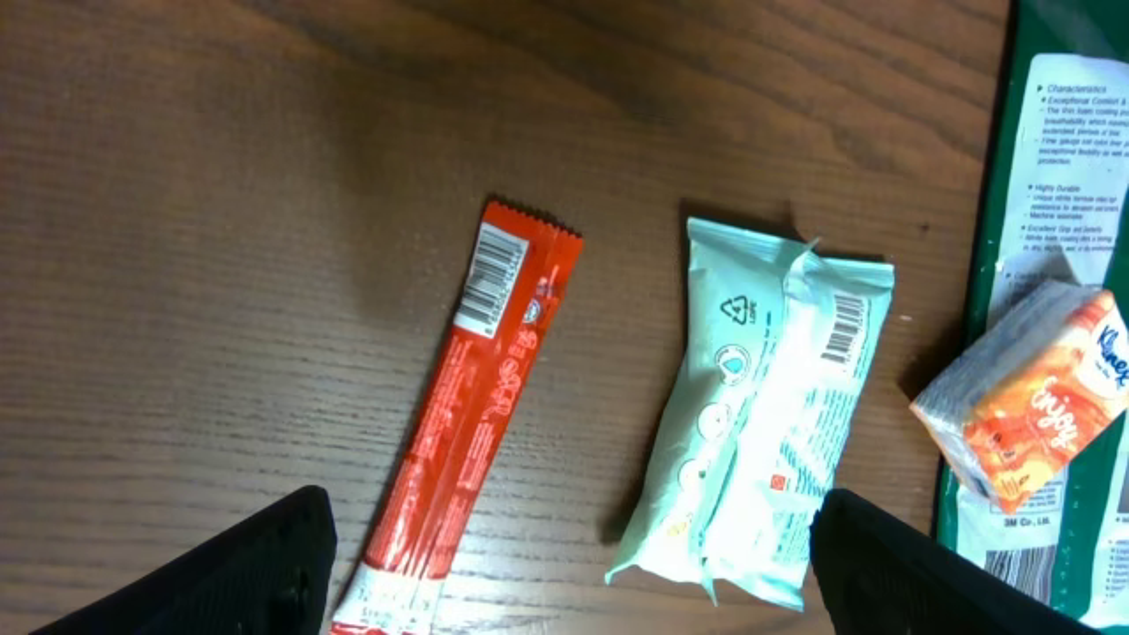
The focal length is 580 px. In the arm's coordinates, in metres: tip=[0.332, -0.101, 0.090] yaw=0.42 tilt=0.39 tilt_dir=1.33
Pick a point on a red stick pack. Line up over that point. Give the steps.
Red stick pack: at (478, 415)
Going straight down, the gripper lands at: (495, 380)
Error right in the picture ~ -0.005 m
Error up in the picture ~ -0.011 m
Picture right, in the arm's axes = (cos(yaw), sin(yaw)) = (cos(0.42), sin(0.42)) = (0.913, 0.408)
Picture up, in the arm's axes = (-sin(yaw), cos(yaw)) = (-0.408, 0.913)
Move = error right * picture right + error up * picture up = -0.005 * (0.913, 0.408) + (-0.011) * (-0.408, 0.913) = (0.000, -0.012) m
Goal = tip + move = (0.332, -0.101) + (0.000, -0.012) = (0.332, -0.113) m
Length of the move = sqrt(0.000**2 + (-0.012)**2) = 0.012 m
Lined up to begin with (within 0.02 m)? 0.012 < 0.02, so yes
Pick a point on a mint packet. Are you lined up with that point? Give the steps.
Mint packet: at (759, 424)
Going straight down, the gripper lands at: (495, 380)
Error right in the picture ~ 0.086 m
Error up in the picture ~ -0.015 m
Picture right, in the arm's axes = (cos(yaw), sin(yaw)) = (cos(0.42), sin(0.42)) = (0.913, 0.408)
Picture up, in the arm's axes = (-sin(yaw), cos(yaw)) = (-0.408, 0.913)
Move = error right * picture right + error up * picture up = 0.086 * (0.913, 0.408) + (-0.015) * (-0.408, 0.913) = (0.085, 0.021) m
Goal = tip + move = (0.332, -0.101) + (0.085, 0.021) = (0.417, -0.080) m
Length of the move = sqrt(0.085**2 + 0.021**2) = 0.088 m
Lined up (within 0.02 m)? 0.088 >= 0.02, so no
